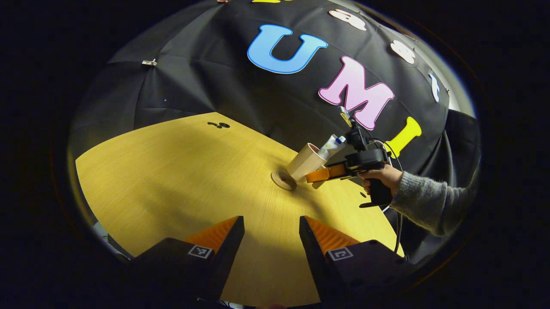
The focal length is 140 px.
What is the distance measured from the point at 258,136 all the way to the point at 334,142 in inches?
15.05

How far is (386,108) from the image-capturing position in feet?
1.59

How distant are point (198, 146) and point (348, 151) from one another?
69.2 cm

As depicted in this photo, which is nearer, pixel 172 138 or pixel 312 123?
pixel 172 138

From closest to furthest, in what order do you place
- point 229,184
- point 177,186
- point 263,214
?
1. point 177,186
2. point 263,214
3. point 229,184

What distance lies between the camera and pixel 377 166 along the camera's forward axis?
0.24m

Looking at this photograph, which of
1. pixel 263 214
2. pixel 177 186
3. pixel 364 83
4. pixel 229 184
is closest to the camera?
pixel 177 186

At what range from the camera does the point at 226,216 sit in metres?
0.22

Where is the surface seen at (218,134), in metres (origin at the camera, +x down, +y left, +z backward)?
(-0.099, 0.208, -0.475)

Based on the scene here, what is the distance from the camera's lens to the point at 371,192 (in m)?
0.25

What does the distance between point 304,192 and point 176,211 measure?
353mm

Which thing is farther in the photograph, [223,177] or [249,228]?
[223,177]

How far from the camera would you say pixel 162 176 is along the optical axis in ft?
0.68

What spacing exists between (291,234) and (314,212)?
12.8cm

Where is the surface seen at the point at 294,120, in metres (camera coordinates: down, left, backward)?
(-0.202, -0.097, -0.623)

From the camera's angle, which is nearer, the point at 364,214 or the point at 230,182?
the point at 230,182

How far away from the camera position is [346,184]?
2.230ft

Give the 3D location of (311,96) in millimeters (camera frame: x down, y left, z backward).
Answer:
(-310, -165, -538)

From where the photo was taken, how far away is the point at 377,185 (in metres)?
0.24

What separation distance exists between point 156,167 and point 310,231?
308 mm

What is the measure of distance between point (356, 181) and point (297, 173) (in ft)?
2.06

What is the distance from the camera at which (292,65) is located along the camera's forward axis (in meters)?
0.46

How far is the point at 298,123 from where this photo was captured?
630mm
